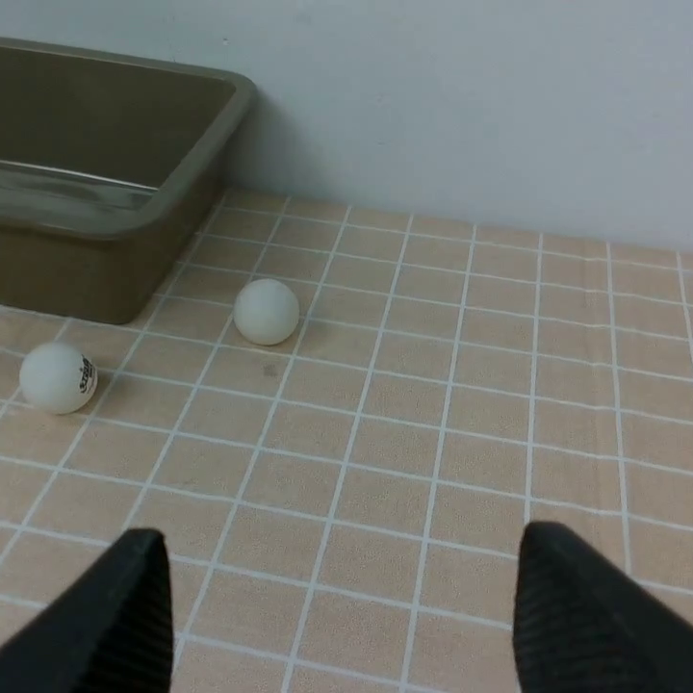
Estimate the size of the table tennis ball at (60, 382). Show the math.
True size ≈ 3.9 cm
Opposite edges: (30, 352), (83, 405)
Size in pixels = √((83 - 30)² + (405 - 352)²) = 75 px
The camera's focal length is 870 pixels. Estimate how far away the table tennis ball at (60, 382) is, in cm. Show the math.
Depth = focal length · true size / size in pixels = 870 · 3.9 / 75 = 45.2 cm
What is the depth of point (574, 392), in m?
0.511
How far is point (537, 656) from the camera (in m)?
0.109
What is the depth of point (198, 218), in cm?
62.2
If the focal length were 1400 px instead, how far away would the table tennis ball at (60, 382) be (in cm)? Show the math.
Depth = focal length · true size / size in pixels = 1400 · 3.9 / 75 = 72.8 cm
